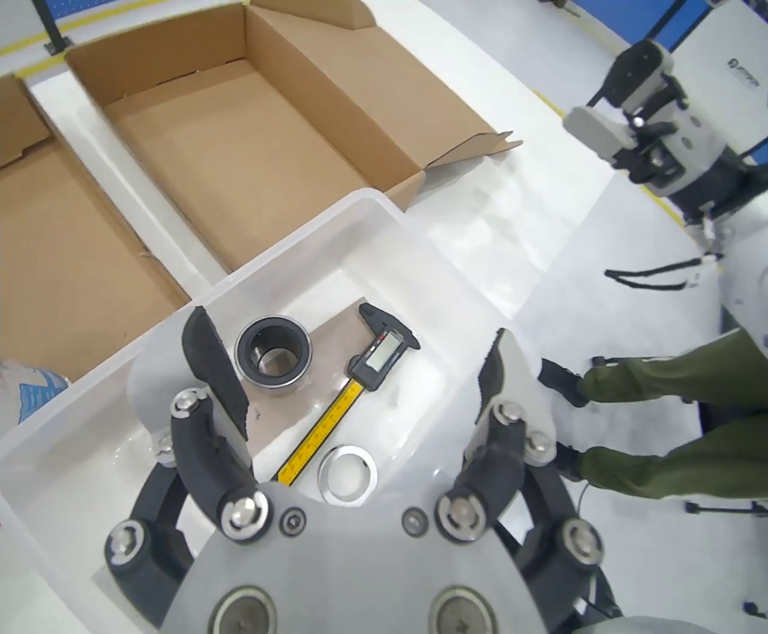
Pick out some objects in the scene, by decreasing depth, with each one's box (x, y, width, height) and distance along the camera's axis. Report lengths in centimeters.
brown cardboard box: [66, 0, 451, 270], 34.5 cm
yellow black digital caliper: [272, 303, 149, 183], 26.4 cm
silver metal ring: [318, 445, 59, 62], 23.4 cm
silver metal ring: [233, 315, 80, 80], 21.1 cm
translucent plastic bin: [0, 190, 508, 444], 19.4 cm
silver metal ring: [110, 519, 35, 47], 6.5 cm
silver metal ring: [562, 518, 42, 48], 6.3 cm
silver metal ring: [221, 491, 50, 50], 5.5 cm
silver metal ring: [211, 587, 66, 47], 4.7 cm
silver metal ring: [430, 587, 66, 47], 4.7 cm

